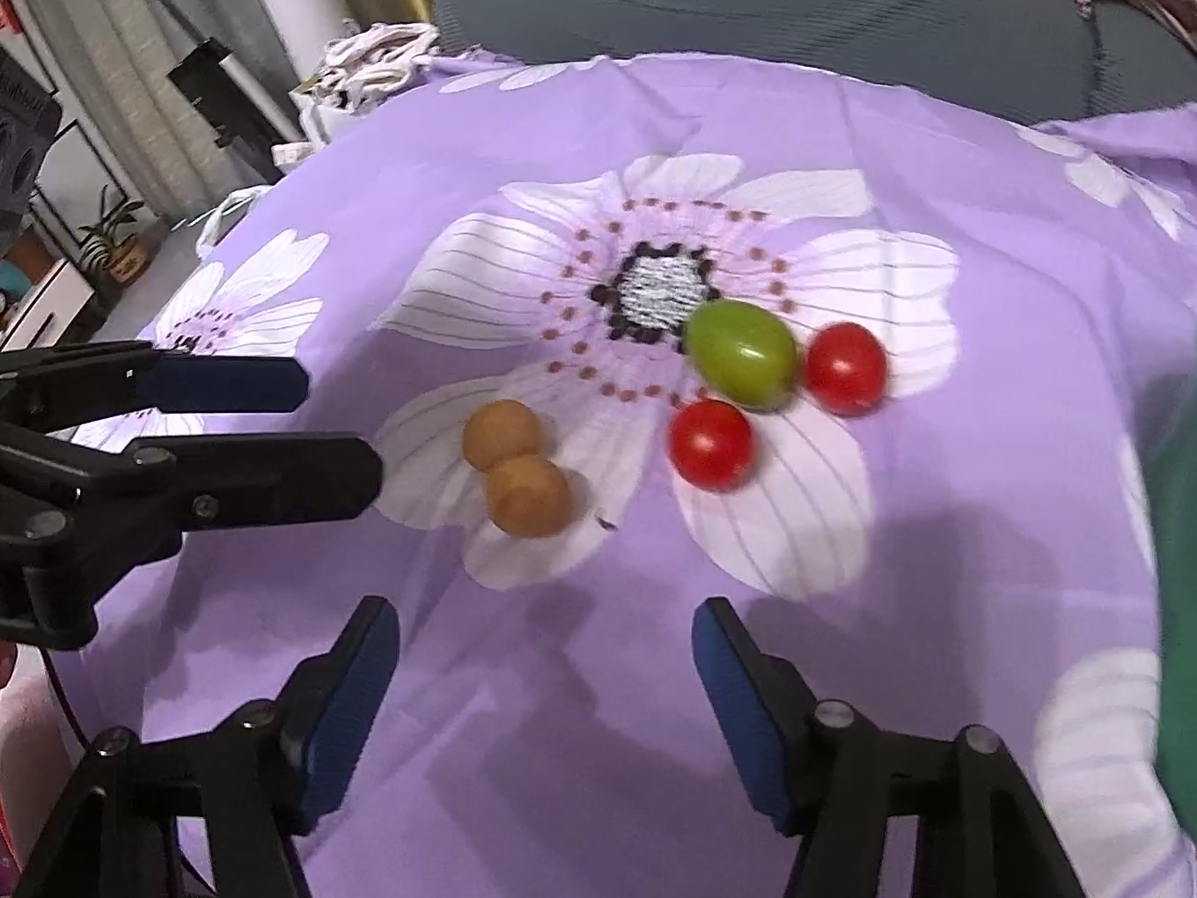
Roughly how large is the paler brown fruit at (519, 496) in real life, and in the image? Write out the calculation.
Actual size ≈ 2.6 cm
Endpoints: (486, 496), (572, 496)
Apparent size = 572 − 486 = 86 px
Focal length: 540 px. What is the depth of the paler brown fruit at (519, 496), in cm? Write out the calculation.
Distance = focal length × actual size ÷ apparent size = 540 × 2.6 ÷ 86 = 16.3 cm
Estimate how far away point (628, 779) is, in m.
0.119
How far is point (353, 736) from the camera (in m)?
0.082
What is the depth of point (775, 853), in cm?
9.7
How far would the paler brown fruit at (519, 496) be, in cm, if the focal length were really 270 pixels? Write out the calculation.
Distance = focal length × actual size ÷ apparent size = 270 × 2.6 ÷ 86 = 8.2 cm
